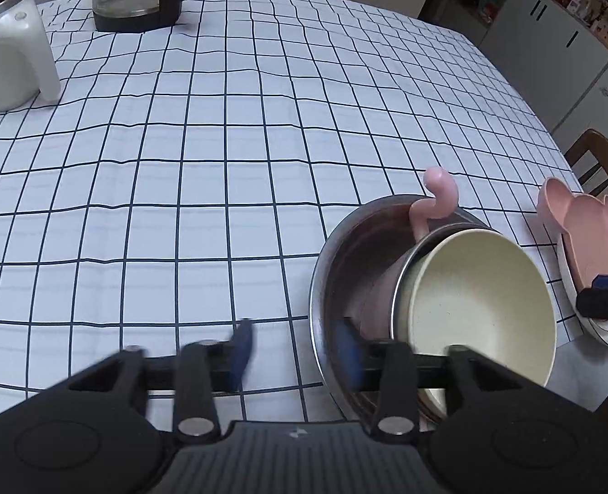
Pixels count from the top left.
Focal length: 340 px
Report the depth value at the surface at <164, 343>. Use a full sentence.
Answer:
The range from the camera to the surface at <164, 343> is 203 mm.
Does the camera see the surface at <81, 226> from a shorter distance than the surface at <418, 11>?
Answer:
yes
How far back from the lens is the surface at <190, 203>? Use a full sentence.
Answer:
The surface at <190, 203> sits 258 mm from the camera.
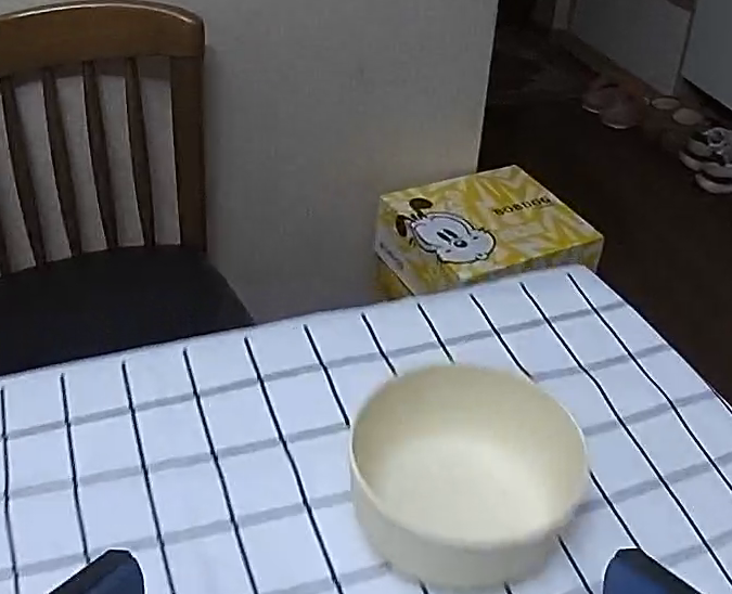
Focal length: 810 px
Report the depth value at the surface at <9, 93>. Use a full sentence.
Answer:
The range from the camera to the surface at <9, 93> is 949 mm.
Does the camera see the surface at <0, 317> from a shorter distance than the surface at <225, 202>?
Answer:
yes
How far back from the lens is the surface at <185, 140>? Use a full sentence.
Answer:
The surface at <185, 140> sits 1041 mm from the camera.
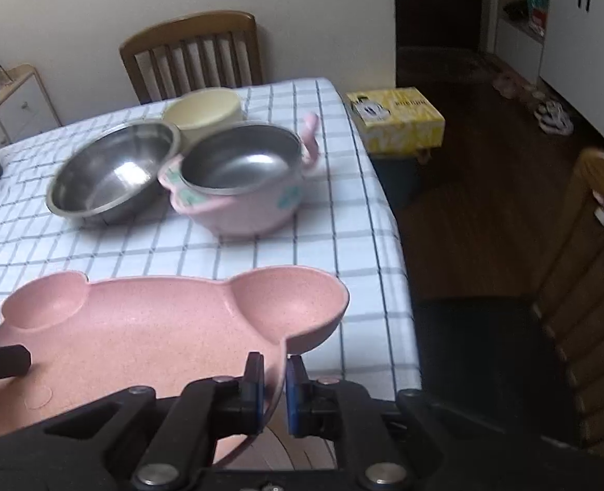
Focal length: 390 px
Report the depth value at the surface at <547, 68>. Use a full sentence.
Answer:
The range from the camera to the surface at <547, 68> is 1836 mm.
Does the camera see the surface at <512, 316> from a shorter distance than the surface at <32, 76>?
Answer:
yes
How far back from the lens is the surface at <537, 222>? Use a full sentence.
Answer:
The surface at <537, 222> sits 1379 mm from the camera.
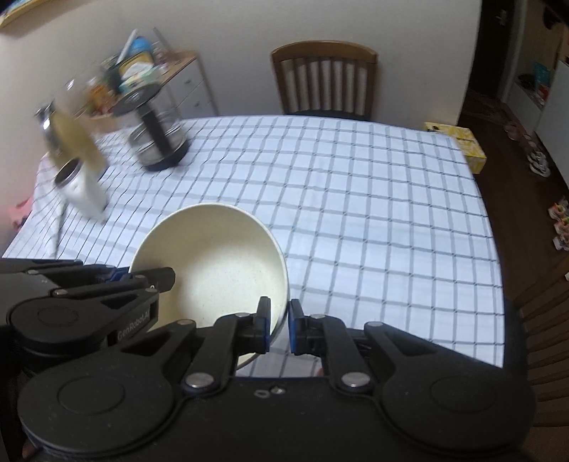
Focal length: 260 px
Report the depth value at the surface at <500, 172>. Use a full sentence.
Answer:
The range from the camera to the surface at <500, 172> is 1348 mm.
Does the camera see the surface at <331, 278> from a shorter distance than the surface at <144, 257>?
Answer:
no
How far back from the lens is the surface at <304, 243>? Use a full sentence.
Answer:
The surface at <304, 243> sits 410 mm from the camera.
